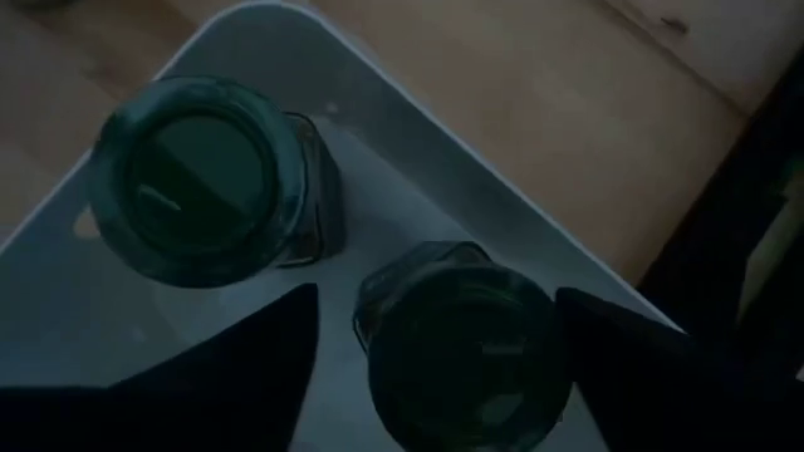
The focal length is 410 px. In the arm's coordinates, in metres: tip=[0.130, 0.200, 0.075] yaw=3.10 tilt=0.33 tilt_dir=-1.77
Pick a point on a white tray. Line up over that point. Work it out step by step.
White tray: pixel (93, 322)
Where the gripper would land: (444, 296)
Gap right in the picture ≈ -0.149 m
Gap up in the picture ≈ -0.028 m
Picture right, in the arm's axes = (cos(yaw), sin(yaw)) = (cos(3.10), sin(3.10)) = (-0.999, 0.042)
Picture up, in the arm's axes = (-sin(yaw), cos(yaw)) = (-0.042, -0.999)
Move = gap right × picture right + gap up × picture up = -0.149 × (-0.999, 0.042) + (-0.028) × (-0.042, -0.999) = (0.150, 0.022) m
Target = tip + move = (0.130, 0.200) + (0.150, 0.022) = (0.280, 0.222) m
Distance to move = √(0.150² + 0.022²) = 0.152 m
Lined up before moving (within 0.02 m)? 0.152 ≥ 0.02, so no
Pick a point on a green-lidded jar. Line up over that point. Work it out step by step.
Green-lidded jar: pixel (216, 201)
Where the gripper would land: (444, 296)
Gap right in the picture ≈ -0.050 m
Gap up in the picture ≈ 0.025 m
Picture right, in the arm's axes = (cos(yaw), sin(yaw)) = (cos(3.10), sin(3.10)) = (-0.999, 0.042)
Picture up, in the arm's axes = (-sin(yaw), cos(yaw)) = (-0.042, -0.999)
Move = gap right × picture right + gap up × picture up = -0.050 × (-0.999, 0.042) + 0.025 × (-0.042, -0.999) = (0.049, -0.027) m
Target = tip + move = (0.130, 0.200) + (0.049, -0.027) = (0.179, 0.173) m
Distance to move = √(0.049² + (-0.027)²) = 0.056 m
Lined up before moving (within 0.02 m)? 0.056 ≥ 0.02, so no
